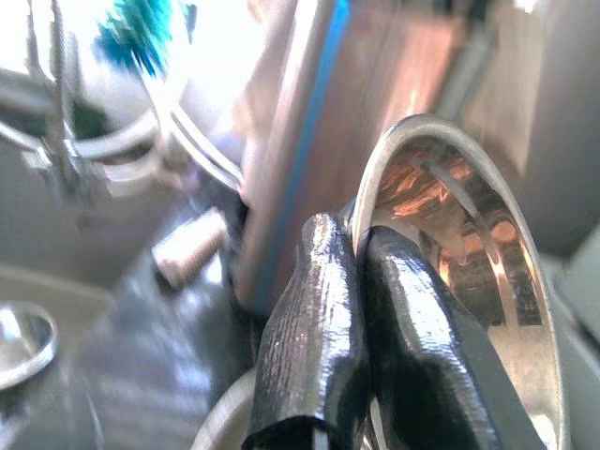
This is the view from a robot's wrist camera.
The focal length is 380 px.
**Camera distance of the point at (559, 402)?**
15.5 cm

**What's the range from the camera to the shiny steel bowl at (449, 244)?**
16.7 cm

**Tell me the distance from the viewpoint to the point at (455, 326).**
5.9 cm

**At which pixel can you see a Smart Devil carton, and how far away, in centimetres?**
can't see any Smart Devil carton

